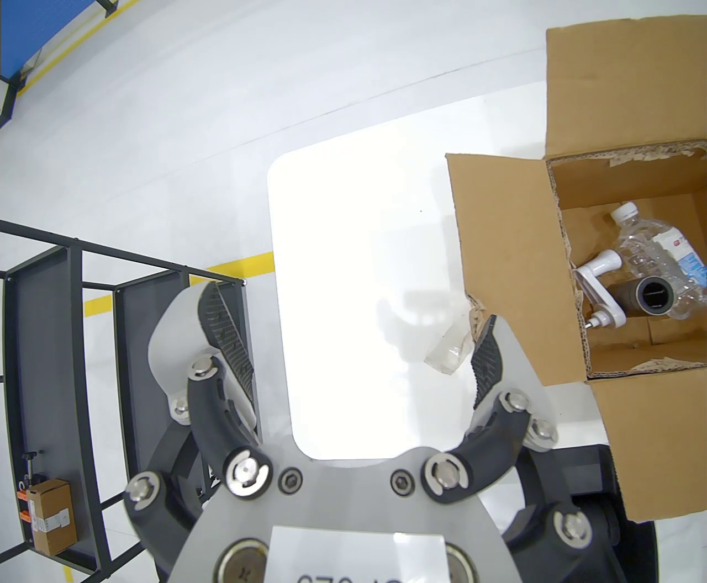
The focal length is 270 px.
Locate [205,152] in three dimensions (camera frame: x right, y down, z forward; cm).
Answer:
(-75.0, -78.7, 139.8)

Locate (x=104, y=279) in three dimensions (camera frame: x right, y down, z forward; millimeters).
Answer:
(-1429, -106, 1511)

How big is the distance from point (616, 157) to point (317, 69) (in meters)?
1.491

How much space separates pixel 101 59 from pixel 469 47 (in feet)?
8.588

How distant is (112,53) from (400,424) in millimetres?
3051

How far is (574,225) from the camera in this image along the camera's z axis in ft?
1.289

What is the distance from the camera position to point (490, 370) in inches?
4.09

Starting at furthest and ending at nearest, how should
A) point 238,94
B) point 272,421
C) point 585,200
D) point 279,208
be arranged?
point 238,94, point 272,421, point 279,208, point 585,200

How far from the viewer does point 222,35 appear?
147.4 cm

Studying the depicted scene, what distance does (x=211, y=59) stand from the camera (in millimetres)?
1473

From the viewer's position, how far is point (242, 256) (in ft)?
4.124

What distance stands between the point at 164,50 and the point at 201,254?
4.932 ft

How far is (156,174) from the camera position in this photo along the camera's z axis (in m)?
1.475

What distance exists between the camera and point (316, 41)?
1307 millimetres

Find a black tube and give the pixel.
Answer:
[649, 295]

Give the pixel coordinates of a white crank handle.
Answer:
(604, 261)

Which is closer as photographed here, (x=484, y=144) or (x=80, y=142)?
(x=484, y=144)

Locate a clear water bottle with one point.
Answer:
[653, 249]

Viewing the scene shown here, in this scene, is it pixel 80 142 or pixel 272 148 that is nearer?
pixel 272 148

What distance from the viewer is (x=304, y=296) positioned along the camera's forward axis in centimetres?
49.7
